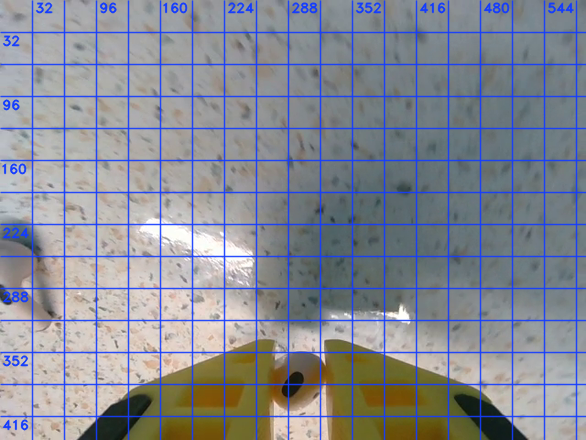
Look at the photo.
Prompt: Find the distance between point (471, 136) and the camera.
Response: Somewhere near 9 cm.

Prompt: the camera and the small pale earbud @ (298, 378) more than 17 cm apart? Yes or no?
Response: no

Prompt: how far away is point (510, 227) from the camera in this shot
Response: 9 cm or so.

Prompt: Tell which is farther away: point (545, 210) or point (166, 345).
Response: point (166, 345)

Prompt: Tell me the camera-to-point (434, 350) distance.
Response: It's roughly 11 cm from the lens.

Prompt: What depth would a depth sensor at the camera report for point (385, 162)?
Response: Roughly 9 cm.

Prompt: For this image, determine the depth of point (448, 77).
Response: I'd say 8 cm.

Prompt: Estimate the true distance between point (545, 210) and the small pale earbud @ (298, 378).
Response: approx 8 cm

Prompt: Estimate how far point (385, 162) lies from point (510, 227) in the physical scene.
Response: 4 cm or so.

